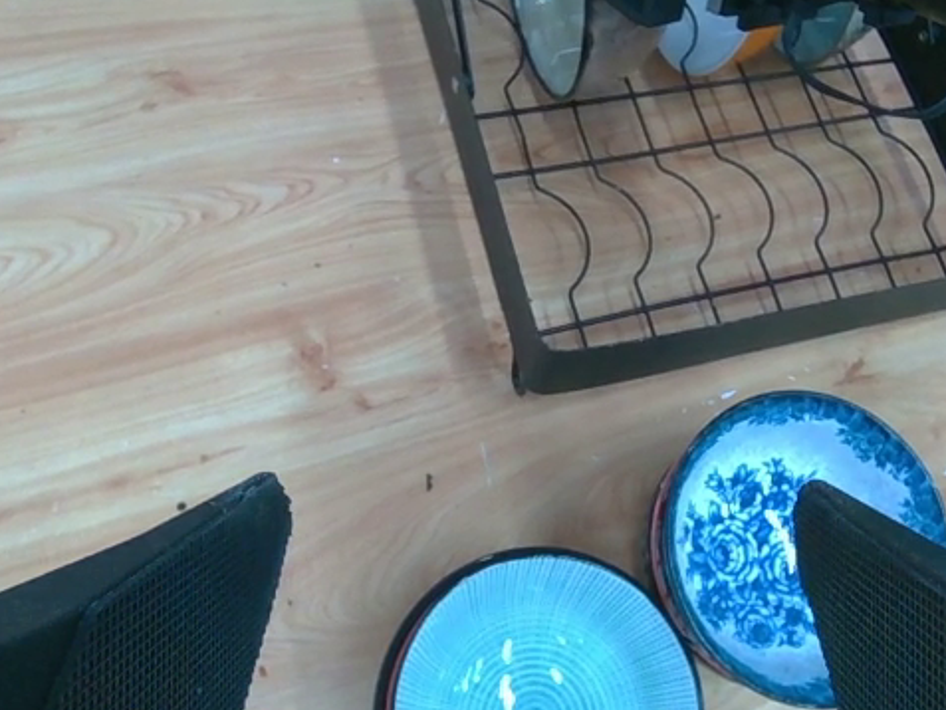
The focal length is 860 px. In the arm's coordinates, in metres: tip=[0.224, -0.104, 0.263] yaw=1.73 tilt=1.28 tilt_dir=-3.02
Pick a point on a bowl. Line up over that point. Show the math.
Bowl: at (536, 691)
Going straight down, the gripper lands at: (472, 625)
Error right in the picture ≈ 0.026 m
Error up in the picture ≈ -0.020 m
Picture right, in the arm's axes = (cos(yaw), sin(yaw)) = (cos(1.73), sin(1.73)) = (-0.159, 0.987)
Picture up, in the arm's axes = (-sin(yaw), cos(yaw)) = (-0.987, -0.159)
Move = error right × picture right + error up × picture up = 0.026 × (-0.159, 0.987) + (-0.020) × (-0.987, -0.159) = (0.016, 0.029) m
Target = tip + move = (0.224, -0.104) + (0.016, 0.029) = (0.240, -0.075) m
Length of the move = √(0.016² + 0.029²) = 0.033 m
Lined up before the move (within 0.02 m)? 0.033 ≥ 0.02, so no
